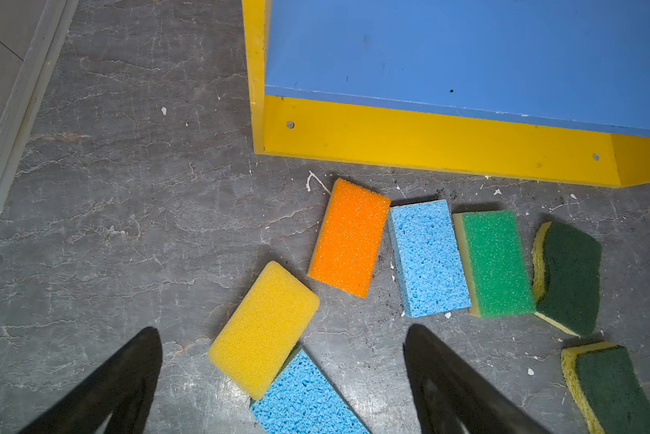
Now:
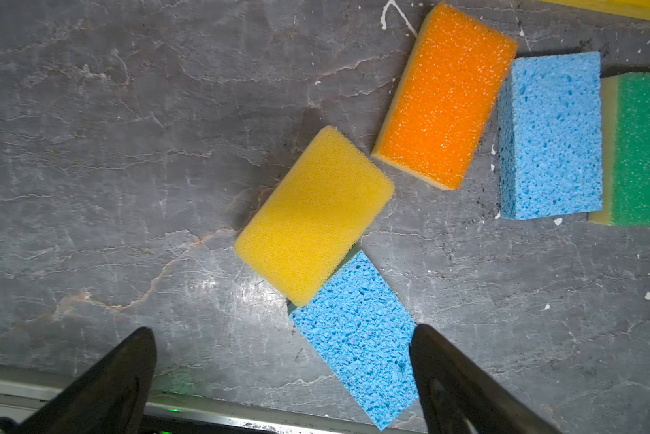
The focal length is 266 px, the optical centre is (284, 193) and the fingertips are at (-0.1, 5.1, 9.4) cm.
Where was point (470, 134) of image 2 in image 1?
[368, 259]
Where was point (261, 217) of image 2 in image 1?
[227, 329]
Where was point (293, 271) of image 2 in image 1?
[251, 371]
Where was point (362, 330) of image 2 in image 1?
[307, 418]
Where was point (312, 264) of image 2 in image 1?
[264, 364]
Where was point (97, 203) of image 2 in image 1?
[108, 324]
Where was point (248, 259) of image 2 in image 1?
[218, 363]
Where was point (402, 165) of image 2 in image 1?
[326, 283]
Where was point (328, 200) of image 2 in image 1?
[274, 313]
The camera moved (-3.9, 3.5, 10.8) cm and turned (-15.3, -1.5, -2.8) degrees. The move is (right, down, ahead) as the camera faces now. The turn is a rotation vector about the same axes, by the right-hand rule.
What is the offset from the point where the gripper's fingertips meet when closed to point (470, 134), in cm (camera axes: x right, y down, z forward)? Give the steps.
Same point in image 1: (368, 259)
Lens distortion: small
Without the rotation = (368, 259) rotated by (15.3, 1.5, 2.8) degrees = (371, 191)
Shift in x = 371 − 470 = -99 px
Pixels from centre = 371 − 284 = 87 px
Depth = (focal length × move right − pixels from centre × move ahead) ÷ shift = (266 × (-3.9) − 87 × 10.8) ÷ (-99) = (-1037.4 − 939.6) ÷ (-99) = -1977 ÷ (-99) = 20.0 cm
Right of the camera ≈ 14.0 cm
Down from the camera ≈ -4.1 cm
Offset = (right, down, depth) − fingertips = (14.0, -4.1, 20.0) − (-0.1, 5.1, 9.4) = (14.1, -9.2, 10.6) cm
Between the fingers? no
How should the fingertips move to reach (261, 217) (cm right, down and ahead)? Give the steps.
Same point in image 1: (227, 329)
Lens distortion: small, but non-square pixels can throw off triangulation
Depth by eye ≈ 19.3 cm
Right of the camera ≈ -1.6 cm
Down from the camera ≈ 1.6 cm
Offset = (right, down, depth) − fingertips = (-1.6, 1.6, 19.3) − (-0.1, 5.1, 9.4) = (-1.5, -3.5, 9.9) cm
Between the fingers? no
